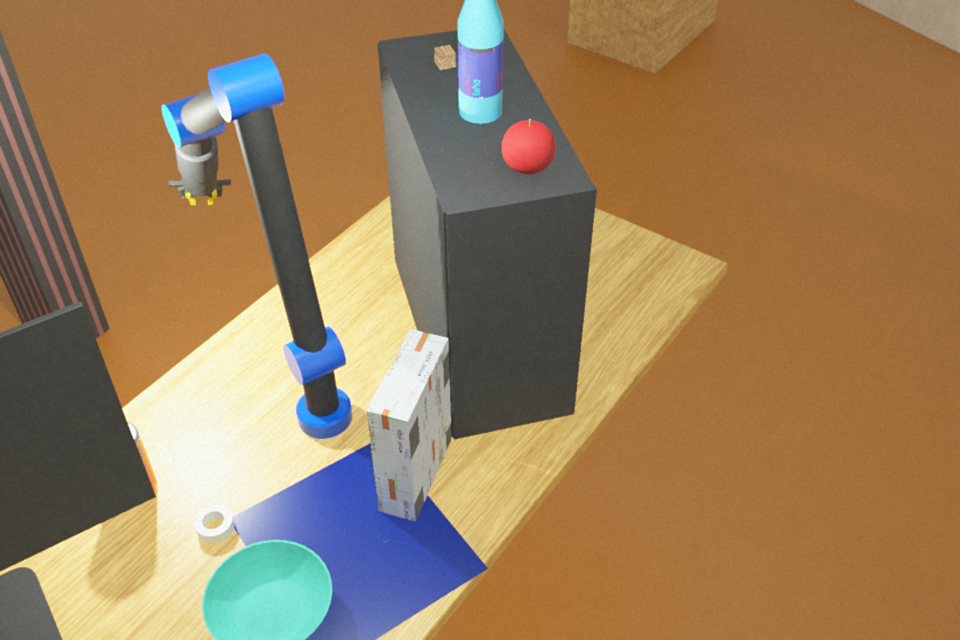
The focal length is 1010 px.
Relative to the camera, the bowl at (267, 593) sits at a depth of 4.5 ft.
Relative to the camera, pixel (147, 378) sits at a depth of 8.2 ft.
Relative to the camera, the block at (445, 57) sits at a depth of 4.9 ft.
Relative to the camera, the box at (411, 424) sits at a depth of 4.4 ft.
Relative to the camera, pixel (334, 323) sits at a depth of 5.8 ft.
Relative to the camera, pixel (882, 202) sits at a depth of 9.9 ft.
